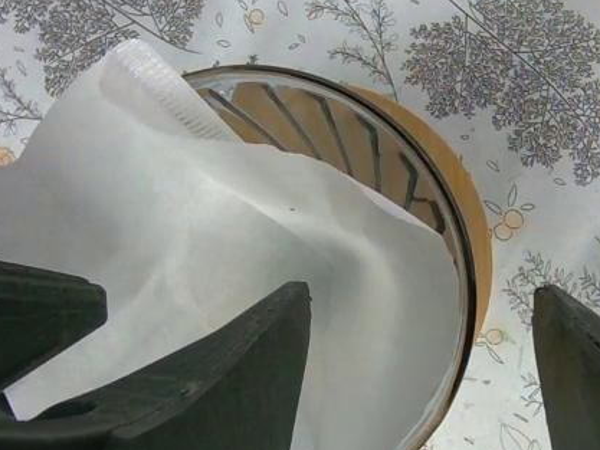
Measured from the camera, the farther of the surface at (223, 180) and the surface at (45, 52) is the surface at (45, 52).
When the surface at (403, 344) and the surface at (147, 19) are compared by distance to the camera, the closer is the surface at (403, 344).
Ranking the surface at (215, 351) and the surface at (233, 271) by depth, the farther comes out as the surface at (233, 271).
